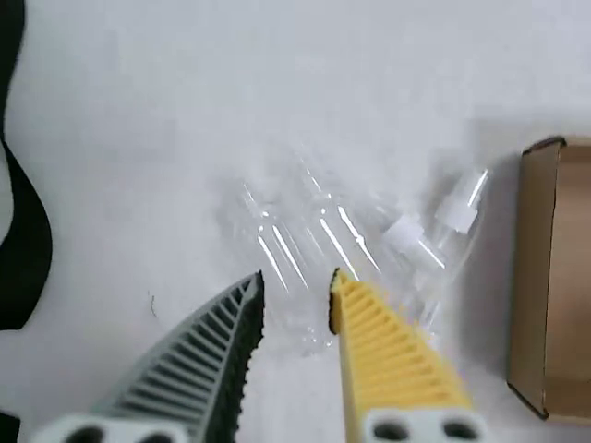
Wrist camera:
the point at (156, 76) z distance from camera: 294mm.
the point at (168, 385) camera distance: 86mm.
camera range to the point at (399, 99): 282mm.
